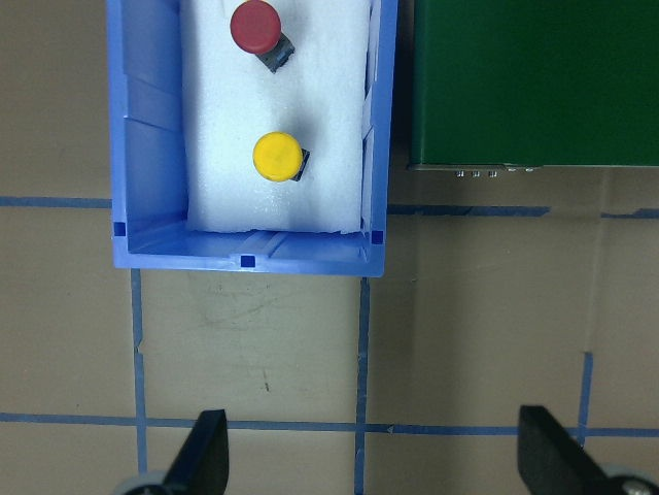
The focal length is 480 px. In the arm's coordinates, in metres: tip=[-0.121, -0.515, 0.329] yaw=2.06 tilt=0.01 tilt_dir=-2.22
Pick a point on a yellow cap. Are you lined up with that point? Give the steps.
Yellow cap: at (278, 152)
Going straight down, the gripper lands at: (348, 271)
Offset right in the image: about -0.055 m
Offset up in the image: about 0.111 m
Image right, in the arm's axes = (cos(yaw), sin(yaw)) = (cos(2.06), sin(2.06)) = (-0.470, 0.883)
Image up, in the arm's axes = (-sin(yaw), cos(yaw)) = (-0.883, -0.470)
Move = offset right * image right + offset up * image up = -0.055 * (-0.470, 0.883) + 0.111 * (-0.883, -0.470) = (-0.072, -0.101) m
Target = tip + move = (-0.121, -0.515) + (-0.072, -0.101) = (-0.193, -0.616) m
Length of the move = sqrt((-0.072)^2 + (-0.101)^2) = 0.124 m
Lined up (within 0.02 m)? 0.124 >= 0.02, so no
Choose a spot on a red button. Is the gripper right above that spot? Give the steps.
Red button: at (254, 20)
Going straight down, the gripper lands at: (348, 271)
Offset right in the image: about -0.069 m
Offset up in the image: about 0.208 m
Image right, in the arm's axes = (cos(yaw), sin(yaw)) = (cos(2.06), sin(2.06)) = (-0.470, 0.883)
Image up, in the arm's axes = (-sin(yaw), cos(yaw)) = (-0.883, -0.470)
Move = offset right * image right + offset up * image up = -0.069 * (-0.470, 0.883) + 0.208 * (-0.883, -0.470) = (-0.151, -0.159) m
Target = tip + move = (-0.121, -0.515) + (-0.151, -0.159) = (-0.272, -0.674) m
Length of the move = sqrt((-0.151)^2 + (-0.159)^2) = 0.219 m
Lined up (within 0.02 m)? 0.219 >= 0.02, so no
